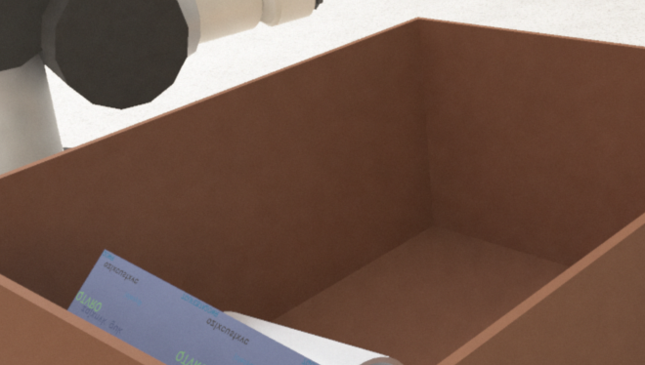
Input: Is the spot at pixel (520, 20) located more distant from the camera compared to the spot at pixel (196, 363)?
[A] No
[B] Yes
Output: B
Input: From where this photo was taken, how far away is the spot at pixel (121, 120)?
[A] 76.6cm
[B] 168.6cm
[C] 113.6cm
Output: C
Input: Quick one: how much further out is the spot at pixel (493, 15) than the spot at pixel (111, 202)?
[A] 80.1cm
[B] 268.6cm
[C] 43.7cm
[D] 146.6cm
Output: A
Input: camera to the spot at pixel (157, 214) distance pls
[A] 108.1cm
[B] 34.3cm
[C] 60.9cm
Output: C
Input: Between the spot at pixel (520, 20) and the spot at pixel (157, 214), what's the distance?
[A] 85.4cm
[B] 140.6cm
Output: A
